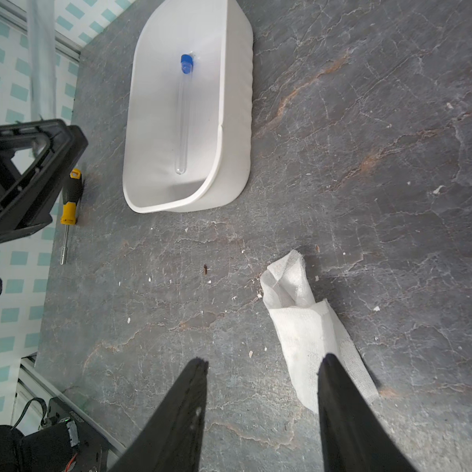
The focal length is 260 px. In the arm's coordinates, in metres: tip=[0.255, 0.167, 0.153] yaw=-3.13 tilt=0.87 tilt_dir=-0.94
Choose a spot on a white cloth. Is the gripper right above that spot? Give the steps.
White cloth: pixel (310, 330)
Going straight down, the gripper lands at: (361, 330)
Offset right in the image ≈ -0.027 m
Offset up in the image ≈ 0.003 m
Image right, in the arm's axes = (cos(yaw), sin(yaw)) = (cos(-3.13), sin(-3.13)) = (-1.000, -0.012)
Image up, in the arm's axes = (-sin(yaw), cos(yaw)) = (0.012, -1.000)
Move = offset right · image right + offset up · image up = -0.027 · (-1.000, -0.012) + 0.003 · (0.012, -1.000) = (0.027, -0.003) m
New position = tip + move = (0.255, 0.167) + (0.027, -0.003) = (0.282, 0.164) m
Distance to move = √(0.027² + (-0.003)²) = 0.027 m
Lined up (within 0.02 m)? 0.027 ≥ 0.02, so no
